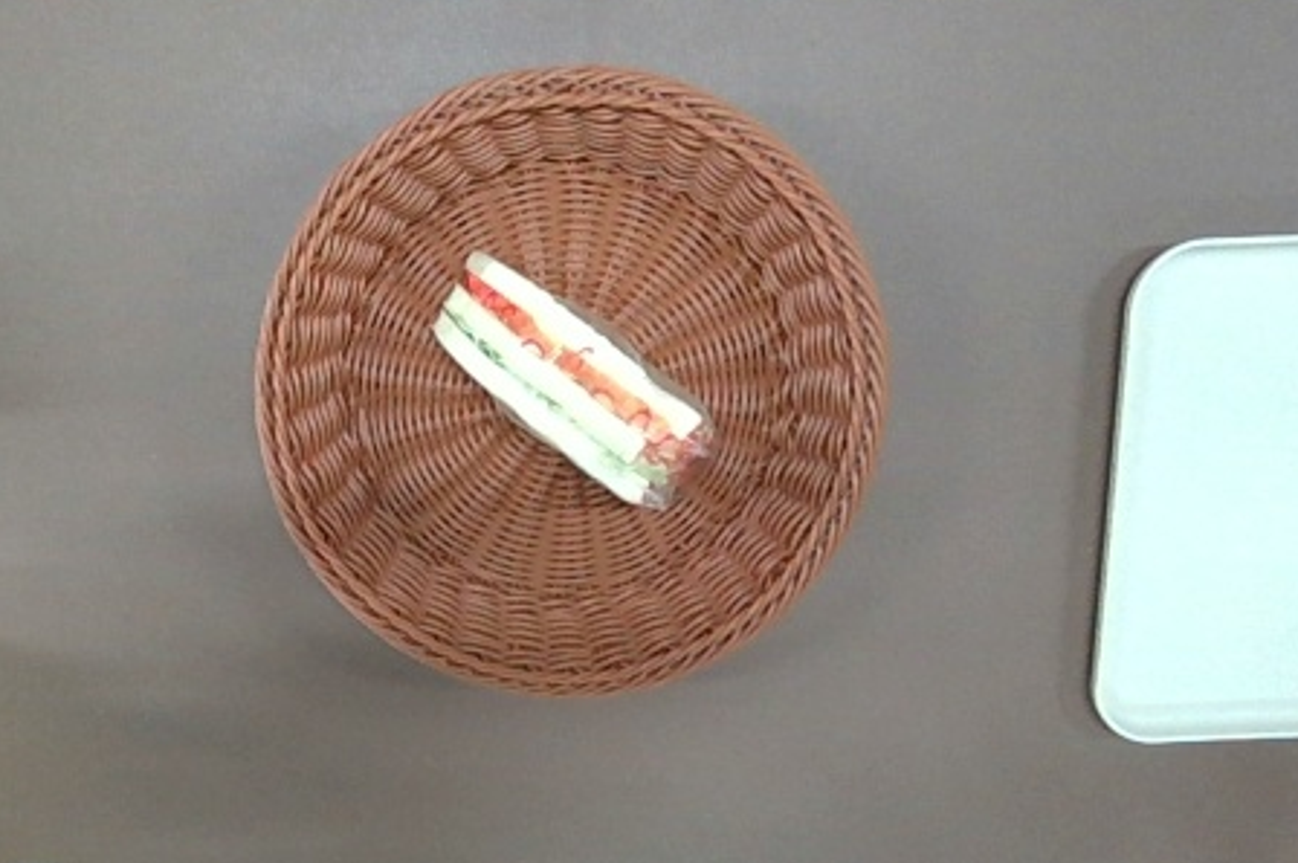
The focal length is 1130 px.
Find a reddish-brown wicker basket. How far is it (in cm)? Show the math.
Position in the image: (644, 201)
Edges: (572, 68), (572, 693)
Size in the image = 693 - 68 = 625 px
True size ~ 29.0 cm
Distance from the camera = focal length * true size / size in the image = 1130 * 29.0 / 625 = 52.4 cm
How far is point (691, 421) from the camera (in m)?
0.45
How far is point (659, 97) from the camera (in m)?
0.49
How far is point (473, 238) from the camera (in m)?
0.54
